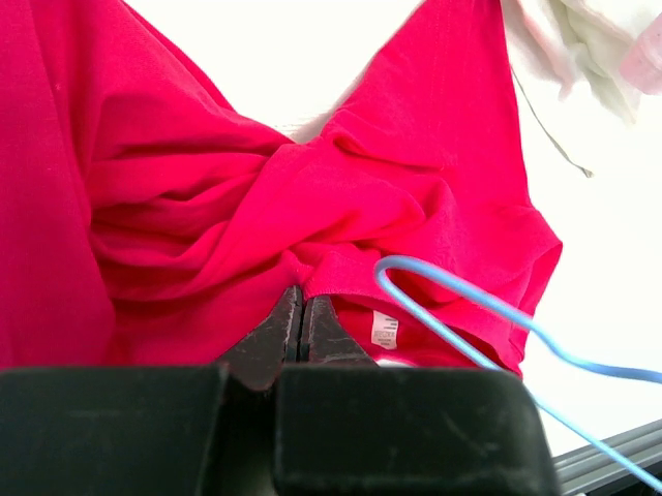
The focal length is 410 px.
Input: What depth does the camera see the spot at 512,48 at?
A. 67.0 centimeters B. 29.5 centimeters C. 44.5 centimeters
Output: B.
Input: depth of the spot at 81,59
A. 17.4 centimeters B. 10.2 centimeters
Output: A.
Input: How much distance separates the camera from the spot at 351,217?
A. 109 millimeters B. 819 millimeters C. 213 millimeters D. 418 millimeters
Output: C.
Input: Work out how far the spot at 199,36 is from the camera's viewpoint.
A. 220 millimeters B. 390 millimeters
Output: A.
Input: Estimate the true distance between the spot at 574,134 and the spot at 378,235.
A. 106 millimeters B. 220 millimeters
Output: B.
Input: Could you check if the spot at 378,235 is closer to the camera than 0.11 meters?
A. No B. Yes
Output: A.
